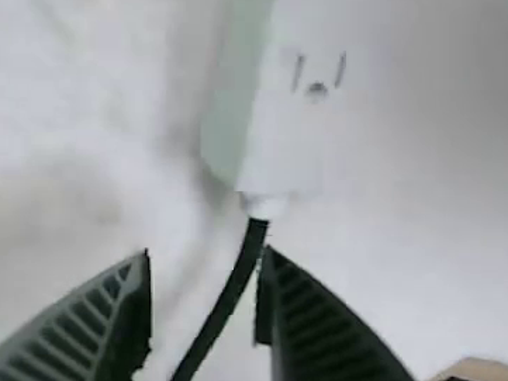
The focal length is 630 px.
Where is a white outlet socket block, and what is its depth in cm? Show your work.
Position in the image: (293, 31)
Edge pixels: (214, 77), (342, 101)
Span in pixels = sqrt((342 - 214)^2 + (101 - 77)^2) = 130 px
Actual span ≈ 3.2 cm
Distance = focal length * actual span / span in pixels = 630 * 3.2 / 130 = 15.5 cm
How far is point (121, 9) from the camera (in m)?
0.15
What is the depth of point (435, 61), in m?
0.15
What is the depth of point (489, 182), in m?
0.16
